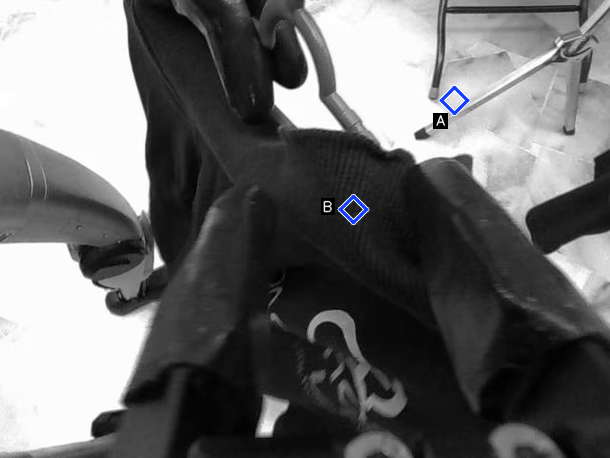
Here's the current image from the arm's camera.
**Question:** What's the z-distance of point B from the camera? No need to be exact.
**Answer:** 0.09 m

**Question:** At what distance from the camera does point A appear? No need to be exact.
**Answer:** 1.05 m

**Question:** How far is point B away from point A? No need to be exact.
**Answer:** 1.10 m

